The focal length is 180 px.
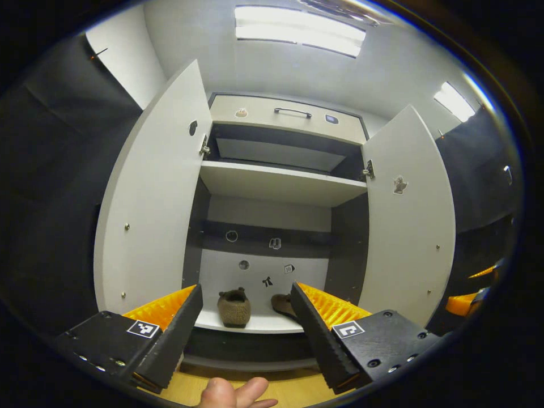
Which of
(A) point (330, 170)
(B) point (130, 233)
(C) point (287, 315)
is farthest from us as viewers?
(A) point (330, 170)

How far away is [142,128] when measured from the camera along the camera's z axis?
0.147 meters

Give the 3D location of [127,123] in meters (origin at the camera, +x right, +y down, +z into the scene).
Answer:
(-0.748, -0.497, 0.638)

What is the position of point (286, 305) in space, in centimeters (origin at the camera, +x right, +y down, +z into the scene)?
(5.0, 33.4, 45.0)

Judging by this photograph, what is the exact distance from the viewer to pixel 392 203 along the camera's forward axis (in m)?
0.363

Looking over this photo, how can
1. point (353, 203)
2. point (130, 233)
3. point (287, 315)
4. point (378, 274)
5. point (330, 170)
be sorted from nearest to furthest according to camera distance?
point (130, 233)
point (378, 274)
point (287, 315)
point (353, 203)
point (330, 170)

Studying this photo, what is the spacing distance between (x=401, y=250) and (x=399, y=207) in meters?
0.107

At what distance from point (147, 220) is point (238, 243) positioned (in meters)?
0.458

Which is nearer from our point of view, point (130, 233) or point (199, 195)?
point (130, 233)

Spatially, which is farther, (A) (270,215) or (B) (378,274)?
(A) (270,215)

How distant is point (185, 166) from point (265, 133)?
0.945ft

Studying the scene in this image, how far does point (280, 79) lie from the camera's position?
1068 mm

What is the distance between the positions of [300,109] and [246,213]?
0.464 m

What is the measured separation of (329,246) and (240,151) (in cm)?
53.9

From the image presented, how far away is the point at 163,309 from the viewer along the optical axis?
0.268ft

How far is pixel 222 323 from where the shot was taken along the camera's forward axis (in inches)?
14.59

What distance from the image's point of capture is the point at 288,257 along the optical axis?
65.0cm

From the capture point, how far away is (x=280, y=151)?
59.8 cm

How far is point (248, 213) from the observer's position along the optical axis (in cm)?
67.4

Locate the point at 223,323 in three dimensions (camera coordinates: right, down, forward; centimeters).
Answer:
(-11.8, 36.0, 36.7)

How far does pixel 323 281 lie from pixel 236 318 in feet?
1.404

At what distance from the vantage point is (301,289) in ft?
0.425

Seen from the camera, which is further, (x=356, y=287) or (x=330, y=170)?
(x=330, y=170)
